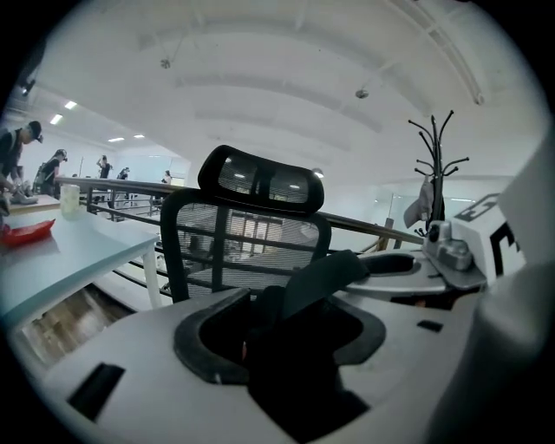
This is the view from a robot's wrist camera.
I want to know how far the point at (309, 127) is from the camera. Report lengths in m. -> 3.124 m
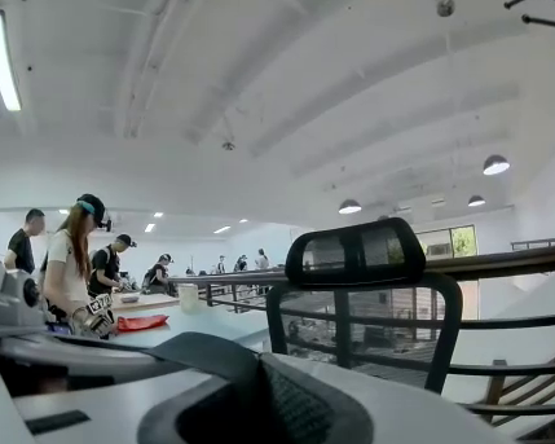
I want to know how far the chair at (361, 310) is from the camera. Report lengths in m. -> 0.453 m
